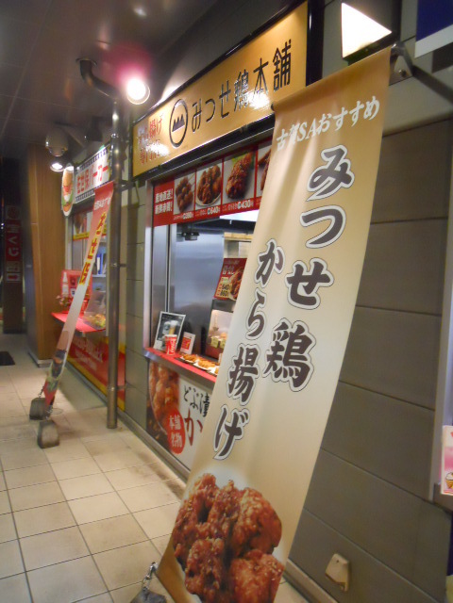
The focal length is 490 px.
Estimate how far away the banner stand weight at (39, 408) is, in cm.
443.9
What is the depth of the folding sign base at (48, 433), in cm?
379.2
